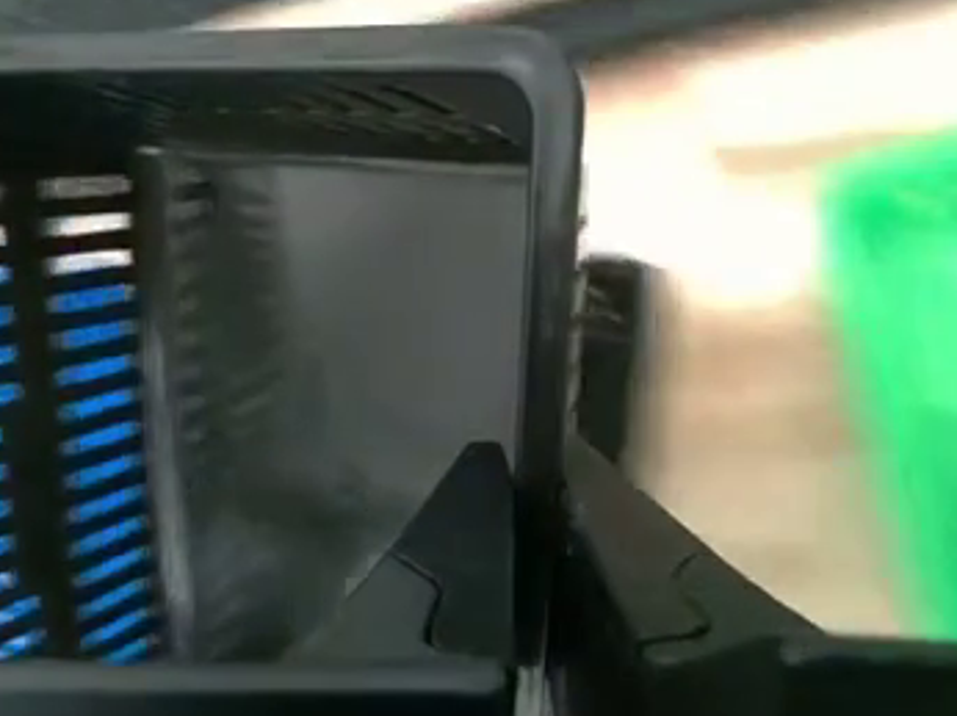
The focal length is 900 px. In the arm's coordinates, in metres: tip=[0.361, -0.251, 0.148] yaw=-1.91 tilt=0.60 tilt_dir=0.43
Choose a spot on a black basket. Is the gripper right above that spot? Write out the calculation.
Black basket: at (219, 236)
Spot straight below the gripper: (698, 423)
Offset right in the picture ≈ -0.056 m
Offset up in the picture ≈ 0.036 m
Picture right, in the arm's axes = (cos(yaw), sin(yaw)) = (cos(-1.91), sin(-1.91)) = (-0.333, -0.943)
Picture up, in the arm's axes = (-sin(yaw), cos(yaw)) = (0.943, -0.333)
Move = offset right * picture right + offset up * picture up = -0.056 * (-0.333, -0.943) + 0.036 * (0.943, -0.333) = (0.053, 0.041) m
Goal = tip + move = (0.361, -0.251) + (0.053, 0.041) = (0.414, -0.210) m
Length of the move = sqrt(0.053^2 + 0.041^2) = 0.067 m
Lined up (within 0.02 m)? 0.067 >= 0.02, so no
